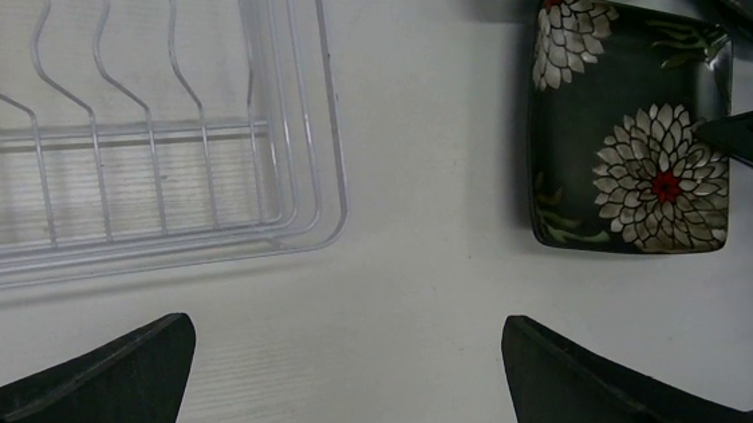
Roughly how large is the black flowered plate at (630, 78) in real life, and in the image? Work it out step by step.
True size ≈ 19.7 cm
Edge pixels: (626, 252), (632, 7)
Apparent size = sqrt((632 - 626)^2 + (252 - 7)^2) = 245 px
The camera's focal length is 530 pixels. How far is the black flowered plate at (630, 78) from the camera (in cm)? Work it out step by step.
Depth = focal length * true size / apparent size = 530 * 19.7 / 245 = 42.6 cm
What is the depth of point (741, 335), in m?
0.522
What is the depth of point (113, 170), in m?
0.324
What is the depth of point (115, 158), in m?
0.324
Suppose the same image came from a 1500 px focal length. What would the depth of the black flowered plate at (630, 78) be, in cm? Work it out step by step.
Depth = focal length * true size / apparent size = 1500 * 19.7 / 245 = 120.6 cm
